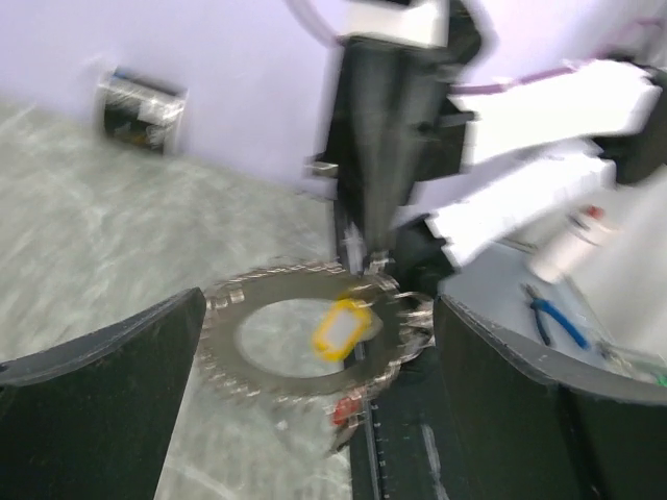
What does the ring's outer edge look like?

The ring's outer edge is jagged, with small teeth all around it.

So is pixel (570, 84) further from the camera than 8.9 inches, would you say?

yep

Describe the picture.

Two dark gripper fingers frame a toothed grey ring with a yellow rectangular piece near its centre, with black robotic parts, a bottle and a blue-handled tool behind, on and around a greyish surface.

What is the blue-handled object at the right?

A hand tool, apparently pliers

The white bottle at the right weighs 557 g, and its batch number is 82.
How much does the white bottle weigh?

557 g

